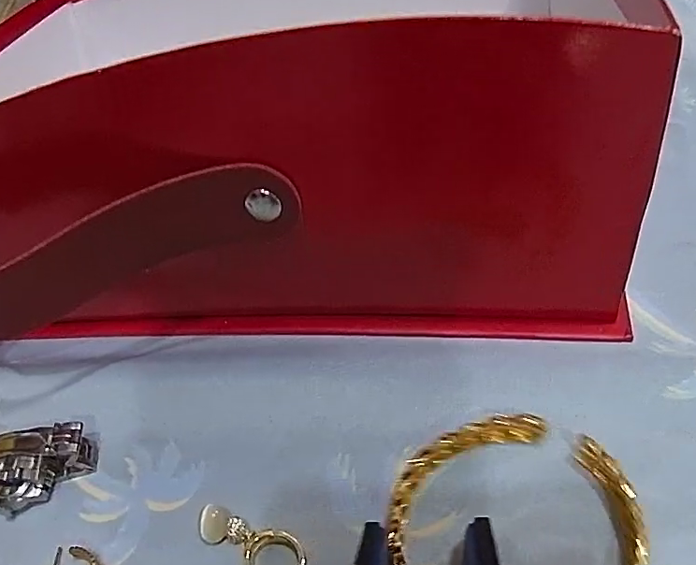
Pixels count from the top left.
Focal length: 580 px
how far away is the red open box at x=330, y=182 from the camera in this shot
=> 14.1 cm
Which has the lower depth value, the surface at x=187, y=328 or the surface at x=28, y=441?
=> the surface at x=28, y=441
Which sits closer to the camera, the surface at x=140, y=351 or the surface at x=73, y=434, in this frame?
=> the surface at x=73, y=434
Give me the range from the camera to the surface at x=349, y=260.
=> 15.9 cm
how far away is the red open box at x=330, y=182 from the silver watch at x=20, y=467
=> 12.2 cm
